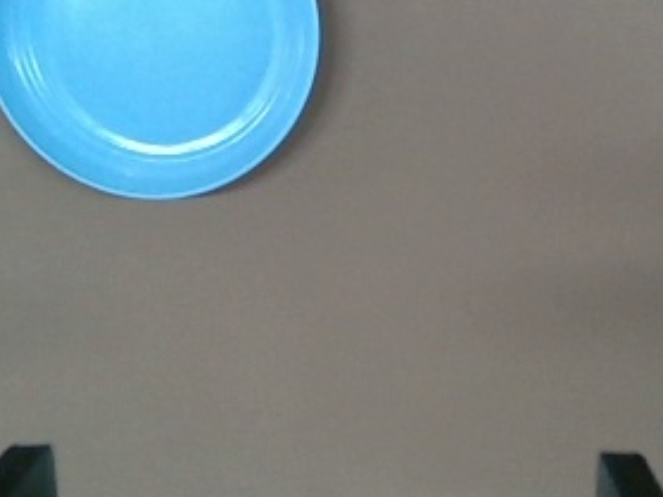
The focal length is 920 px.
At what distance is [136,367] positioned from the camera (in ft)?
2.030

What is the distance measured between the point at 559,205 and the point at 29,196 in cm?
33.1

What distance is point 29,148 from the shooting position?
0.581m

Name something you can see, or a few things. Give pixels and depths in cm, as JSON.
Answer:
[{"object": "blue plate", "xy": [148, 24], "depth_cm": 54.7}]

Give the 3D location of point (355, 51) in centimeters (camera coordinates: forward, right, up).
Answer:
(54.6, 1.4, 11.9)

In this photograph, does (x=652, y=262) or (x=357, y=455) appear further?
(x=357, y=455)

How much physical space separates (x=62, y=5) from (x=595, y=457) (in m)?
0.442

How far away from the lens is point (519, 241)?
0.573 meters

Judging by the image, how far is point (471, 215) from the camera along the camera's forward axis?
57.0 centimetres

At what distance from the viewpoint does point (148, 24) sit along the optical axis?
0.547 meters

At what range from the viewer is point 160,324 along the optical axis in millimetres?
609

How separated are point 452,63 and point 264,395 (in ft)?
0.812

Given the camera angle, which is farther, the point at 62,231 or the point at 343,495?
the point at 343,495

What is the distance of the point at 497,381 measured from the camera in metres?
0.602

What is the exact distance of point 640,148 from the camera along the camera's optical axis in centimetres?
54.9

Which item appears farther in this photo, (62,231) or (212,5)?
(62,231)

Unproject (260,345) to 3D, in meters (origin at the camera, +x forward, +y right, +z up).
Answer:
(0.607, -0.045, -0.061)

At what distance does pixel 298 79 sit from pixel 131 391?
23.6 centimetres
